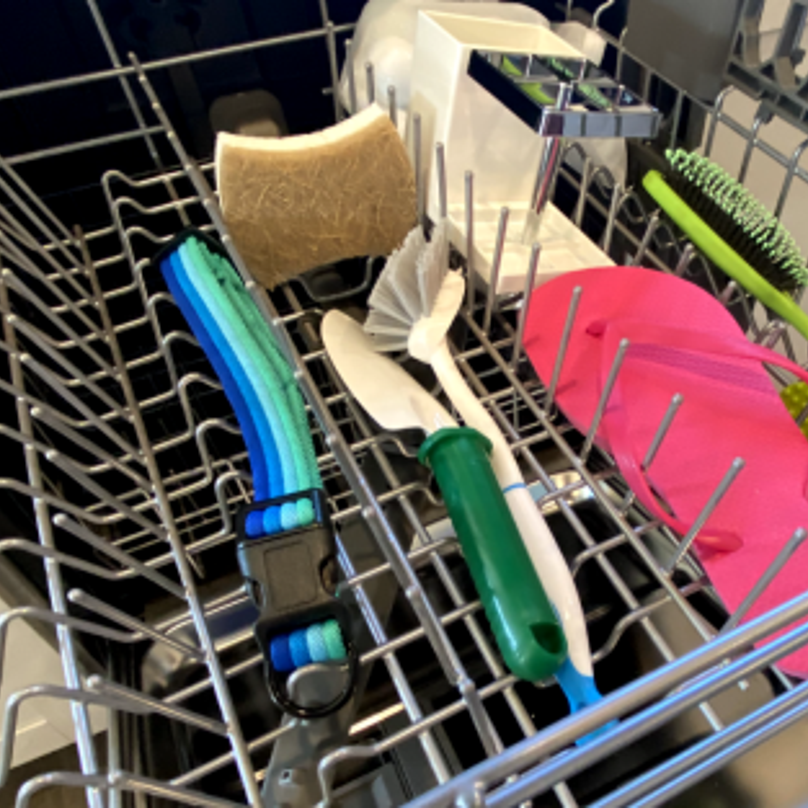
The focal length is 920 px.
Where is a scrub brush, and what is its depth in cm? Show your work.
Location: (422, 334)
Edge pixels: (396, 251), (587, 737)
Span in pixels = √((587 − 396)² + (737 − 251)²) = 522 px
Physical span ≈ 24.3 cm
Depth = focal length × physical span ÷ span in pixels = 920 × 24.3 ÷ 522 = 42.8 cm
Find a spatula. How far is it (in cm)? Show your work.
Location: (460, 499)
Edge pixels: (342, 313), (558, 667)
Span in pixels = √((558 − 342)² + (667 − 313)²) = 415 px
Physical span ≈ 15.9 cm
Depth = focal length × physical span ÷ span in pixels = 920 × 15.9 ÷ 415 = 35.2 cm
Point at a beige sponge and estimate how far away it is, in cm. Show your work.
Location: (316, 194)
Edge pixels: (225, 215), (411, 174)
Span in pixels = √((411 − 225)² + (215 − 174)²) = 190 px
Physical span ≈ 9.2 cm
Depth = focal length × physical span ÷ span in pixels = 920 × 9.2 ÷ 190 = 44.5 cm
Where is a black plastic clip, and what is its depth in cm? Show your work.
Location: (295, 595)
Edge pixels: (280, 496), (313, 716)
Span in pixels = √((313 − 280)² + (716 − 496)²) = 222 px
Physical span ≈ 7.9 cm
Depth = focal length × physical span ÷ span in pixels = 920 × 7.9 ÷ 222 = 32.7 cm
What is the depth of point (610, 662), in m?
0.47
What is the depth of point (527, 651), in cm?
31.7
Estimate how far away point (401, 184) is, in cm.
46.0
